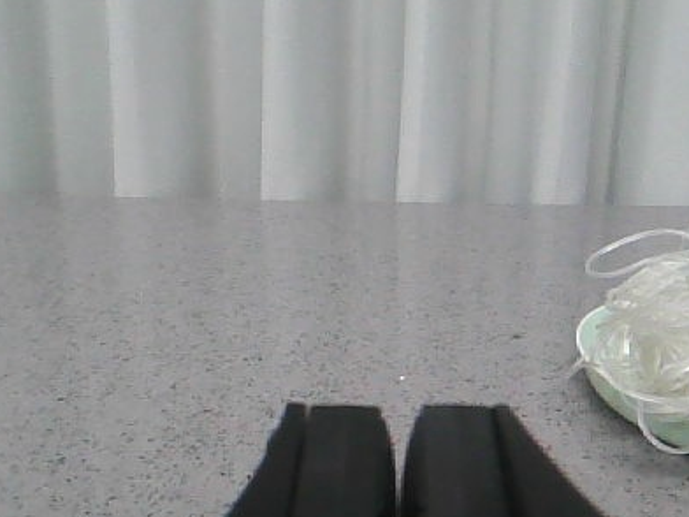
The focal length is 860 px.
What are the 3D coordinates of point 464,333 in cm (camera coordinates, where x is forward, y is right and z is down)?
(47.7, 6.7, 4.2)

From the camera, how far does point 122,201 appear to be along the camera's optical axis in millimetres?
801

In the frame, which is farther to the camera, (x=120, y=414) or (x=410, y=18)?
(x=410, y=18)

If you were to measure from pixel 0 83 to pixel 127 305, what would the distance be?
0.374m

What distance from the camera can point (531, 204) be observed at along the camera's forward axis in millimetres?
803

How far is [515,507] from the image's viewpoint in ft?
0.297

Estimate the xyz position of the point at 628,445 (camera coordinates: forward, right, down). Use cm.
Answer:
(35.4, 11.9, 7.8)

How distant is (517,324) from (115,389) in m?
0.223

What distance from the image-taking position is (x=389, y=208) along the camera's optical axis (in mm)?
785

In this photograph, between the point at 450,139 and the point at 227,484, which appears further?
the point at 450,139

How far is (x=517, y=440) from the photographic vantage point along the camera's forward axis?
0.105m

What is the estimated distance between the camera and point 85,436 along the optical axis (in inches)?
14.44

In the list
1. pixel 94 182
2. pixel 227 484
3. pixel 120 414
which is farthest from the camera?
pixel 94 182

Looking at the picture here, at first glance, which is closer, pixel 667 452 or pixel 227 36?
pixel 667 452

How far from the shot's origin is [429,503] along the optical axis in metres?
0.094

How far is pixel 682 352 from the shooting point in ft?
1.154

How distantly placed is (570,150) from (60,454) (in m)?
0.578

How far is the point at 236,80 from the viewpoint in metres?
0.799

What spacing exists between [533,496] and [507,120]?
2.444 ft

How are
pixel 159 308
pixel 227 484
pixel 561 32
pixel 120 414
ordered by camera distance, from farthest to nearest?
pixel 561 32 > pixel 159 308 > pixel 120 414 > pixel 227 484

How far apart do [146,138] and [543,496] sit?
75.4cm

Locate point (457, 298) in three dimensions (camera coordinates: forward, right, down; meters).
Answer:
(0.537, 0.071, 0.025)

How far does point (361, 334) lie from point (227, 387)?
9.2cm
